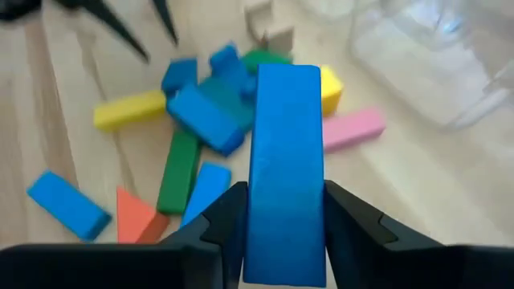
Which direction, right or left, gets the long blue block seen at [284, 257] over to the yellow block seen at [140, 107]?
Left.
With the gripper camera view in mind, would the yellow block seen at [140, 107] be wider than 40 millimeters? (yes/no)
No.
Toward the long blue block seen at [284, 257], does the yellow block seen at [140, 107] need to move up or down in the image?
Down.
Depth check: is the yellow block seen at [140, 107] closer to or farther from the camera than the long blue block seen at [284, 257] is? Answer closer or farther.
Farther.
